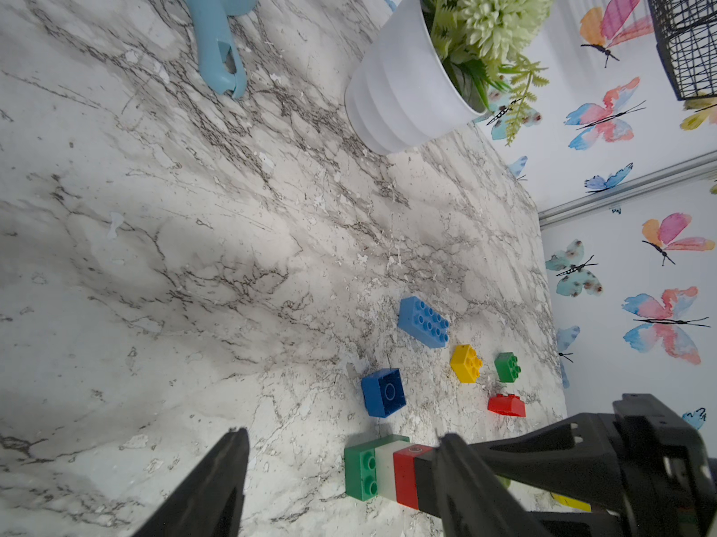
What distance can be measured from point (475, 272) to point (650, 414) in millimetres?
367

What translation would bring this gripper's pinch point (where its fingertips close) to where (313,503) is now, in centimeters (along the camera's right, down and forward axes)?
(-2.7, 11.0, 12.3)

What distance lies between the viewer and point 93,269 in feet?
0.515

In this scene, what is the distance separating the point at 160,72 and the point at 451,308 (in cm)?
38.8

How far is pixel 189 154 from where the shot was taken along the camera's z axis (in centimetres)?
21.0

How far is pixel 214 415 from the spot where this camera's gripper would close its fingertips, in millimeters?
128

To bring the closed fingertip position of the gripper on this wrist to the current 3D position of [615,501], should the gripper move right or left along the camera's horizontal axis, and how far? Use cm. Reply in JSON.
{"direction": "right", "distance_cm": 10.8}

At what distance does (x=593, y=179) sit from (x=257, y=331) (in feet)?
2.987

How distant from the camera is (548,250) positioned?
889 mm

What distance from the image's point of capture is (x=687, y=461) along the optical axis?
0.118 metres

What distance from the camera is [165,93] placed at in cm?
20.6

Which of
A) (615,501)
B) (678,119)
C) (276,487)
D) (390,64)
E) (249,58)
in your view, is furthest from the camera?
(678,119)

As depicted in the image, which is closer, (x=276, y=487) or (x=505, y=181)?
(x=276, y=487)

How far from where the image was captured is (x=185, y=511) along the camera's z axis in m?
0.059

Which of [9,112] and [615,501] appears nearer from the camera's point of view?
[615,501]

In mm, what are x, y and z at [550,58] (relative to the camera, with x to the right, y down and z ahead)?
(336, -347, 563)

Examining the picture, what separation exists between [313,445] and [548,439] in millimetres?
155

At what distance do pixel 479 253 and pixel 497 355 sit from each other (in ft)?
0.525

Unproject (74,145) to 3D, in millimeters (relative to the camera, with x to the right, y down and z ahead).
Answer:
(-163, -66, 163)

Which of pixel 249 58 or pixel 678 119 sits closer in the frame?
pixel 249 58

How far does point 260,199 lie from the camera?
243 millimetres

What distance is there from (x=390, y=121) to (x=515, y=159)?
1.862ft

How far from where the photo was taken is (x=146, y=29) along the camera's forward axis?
20.7 cm

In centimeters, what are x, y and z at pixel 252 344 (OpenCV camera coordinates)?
(-7.6, 5.2, 21.1)

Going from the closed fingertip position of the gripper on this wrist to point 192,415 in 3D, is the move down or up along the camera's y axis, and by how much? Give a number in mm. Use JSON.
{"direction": "down", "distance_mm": 32}

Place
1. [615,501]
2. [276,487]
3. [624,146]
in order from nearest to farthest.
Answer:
[615,501] < [276,487] < [624,146]

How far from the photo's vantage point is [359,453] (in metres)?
0.236
